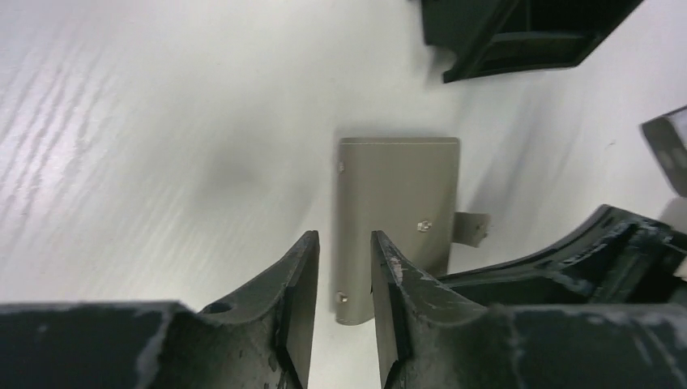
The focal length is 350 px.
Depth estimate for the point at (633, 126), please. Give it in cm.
35 cm

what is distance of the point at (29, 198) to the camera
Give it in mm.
133 mm

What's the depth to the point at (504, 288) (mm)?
173 mm

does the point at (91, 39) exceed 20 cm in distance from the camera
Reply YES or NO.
NO

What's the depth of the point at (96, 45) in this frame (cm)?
14 cm

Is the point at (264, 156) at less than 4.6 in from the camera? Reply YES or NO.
NO

